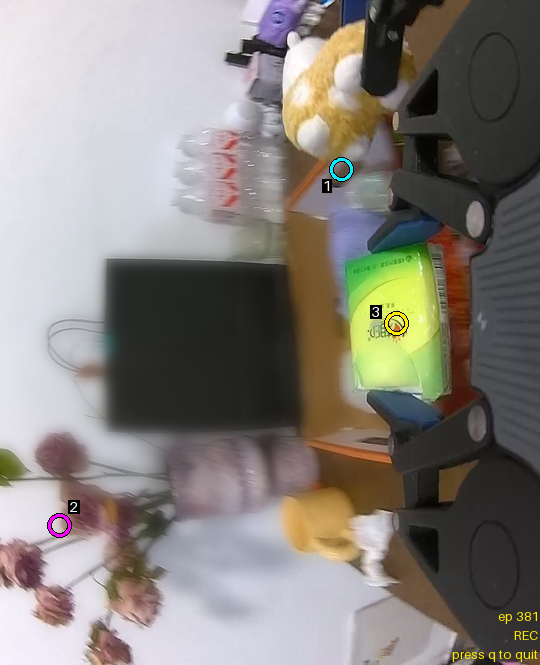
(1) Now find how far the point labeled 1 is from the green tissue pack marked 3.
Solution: 32.3cm.
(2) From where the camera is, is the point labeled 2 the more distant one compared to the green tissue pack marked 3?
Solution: Yes.
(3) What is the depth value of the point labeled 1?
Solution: 38.7cm.
